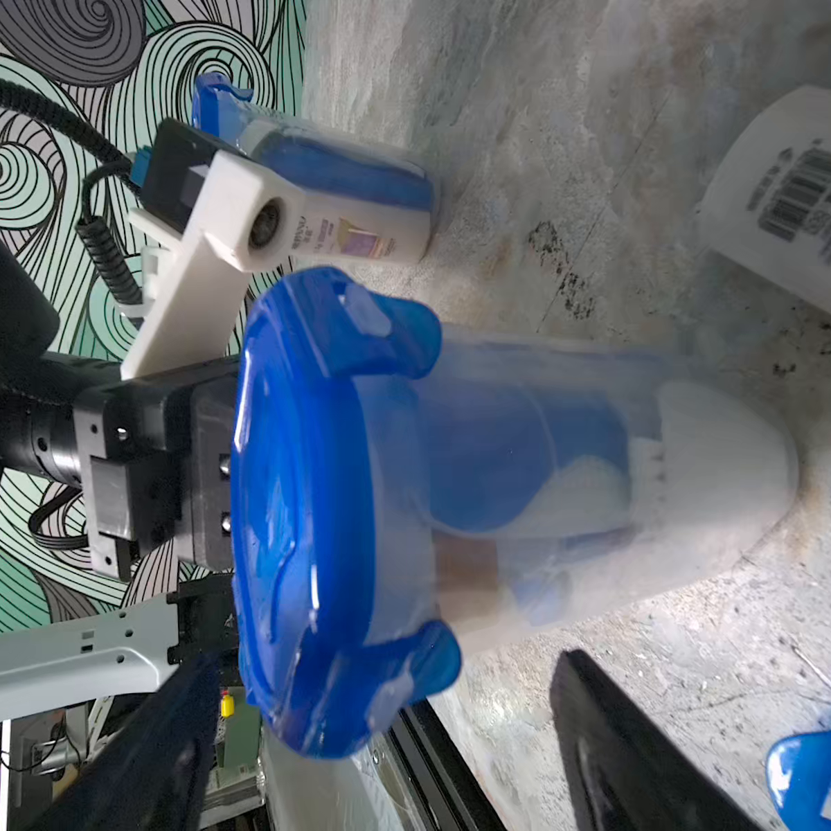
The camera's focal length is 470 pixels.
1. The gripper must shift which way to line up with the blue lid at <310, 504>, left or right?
left
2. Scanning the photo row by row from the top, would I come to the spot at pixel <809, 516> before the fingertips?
yes
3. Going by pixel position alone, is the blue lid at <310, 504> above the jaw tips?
yes
